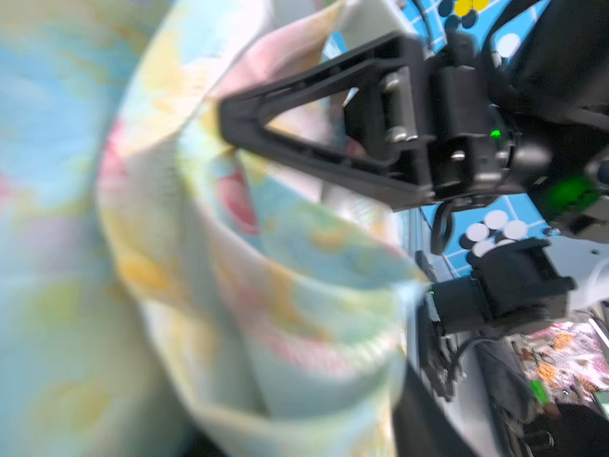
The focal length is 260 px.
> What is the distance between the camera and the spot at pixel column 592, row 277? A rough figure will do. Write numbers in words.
twenty-three centimetres
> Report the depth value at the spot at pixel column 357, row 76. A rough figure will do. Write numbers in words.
eleven centimetres
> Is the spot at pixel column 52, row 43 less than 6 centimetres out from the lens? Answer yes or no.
no
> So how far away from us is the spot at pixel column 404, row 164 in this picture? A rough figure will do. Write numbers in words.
eleven centimetres
